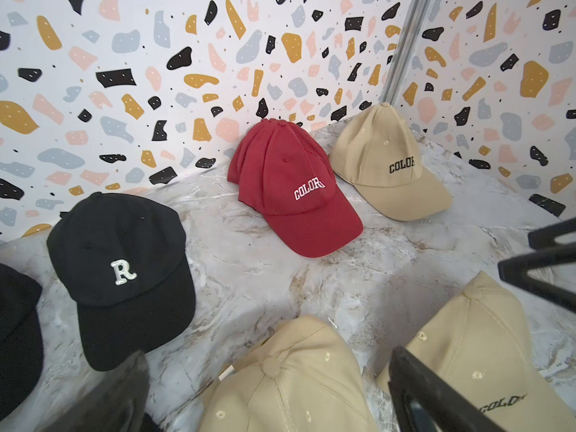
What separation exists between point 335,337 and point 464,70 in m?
0.64

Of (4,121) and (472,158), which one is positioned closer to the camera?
(4,121)

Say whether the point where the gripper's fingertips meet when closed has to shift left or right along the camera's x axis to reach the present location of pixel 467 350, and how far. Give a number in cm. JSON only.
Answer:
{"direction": "right", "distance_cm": 18.0}

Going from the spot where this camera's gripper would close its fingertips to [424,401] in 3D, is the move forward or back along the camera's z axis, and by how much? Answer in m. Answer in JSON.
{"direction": "back", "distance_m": 0.018}

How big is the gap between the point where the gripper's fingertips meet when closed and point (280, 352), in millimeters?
154

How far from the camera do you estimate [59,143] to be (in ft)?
1.23

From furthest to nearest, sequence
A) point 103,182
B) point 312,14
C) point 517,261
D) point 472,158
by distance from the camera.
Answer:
point 472,158 > point 312,14 > point 103,182 > point 517,261

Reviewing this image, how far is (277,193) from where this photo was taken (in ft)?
1.38

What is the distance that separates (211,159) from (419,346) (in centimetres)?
50.2

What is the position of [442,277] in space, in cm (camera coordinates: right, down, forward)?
(24.5, 9.3, 40.7)

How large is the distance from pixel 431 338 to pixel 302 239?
0.705ft

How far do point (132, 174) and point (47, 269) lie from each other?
21.1 centimetres

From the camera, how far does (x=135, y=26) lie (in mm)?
347

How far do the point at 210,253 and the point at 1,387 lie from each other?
0.29 meters

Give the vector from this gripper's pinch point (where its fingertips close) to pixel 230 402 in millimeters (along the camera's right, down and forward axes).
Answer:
(-43, 100, 110)

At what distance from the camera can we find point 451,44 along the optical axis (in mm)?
598

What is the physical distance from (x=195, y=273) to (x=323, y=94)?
506 millimetres

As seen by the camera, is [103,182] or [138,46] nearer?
[138,46]

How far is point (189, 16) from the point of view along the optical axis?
14.86 inches

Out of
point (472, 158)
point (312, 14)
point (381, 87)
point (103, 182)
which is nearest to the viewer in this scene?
point (103, 182)

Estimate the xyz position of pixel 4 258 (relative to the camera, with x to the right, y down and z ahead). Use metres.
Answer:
(-0.499, 0.069, 0.376)

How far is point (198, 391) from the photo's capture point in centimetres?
28.3

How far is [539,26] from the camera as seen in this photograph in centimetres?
48.9

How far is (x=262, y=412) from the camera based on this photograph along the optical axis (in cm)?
19.5

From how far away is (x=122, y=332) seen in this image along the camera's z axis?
0.985ft

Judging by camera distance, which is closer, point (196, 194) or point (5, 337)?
point (5, 337)

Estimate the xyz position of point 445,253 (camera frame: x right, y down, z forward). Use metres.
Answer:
(0.266, 0.062, 0.435)
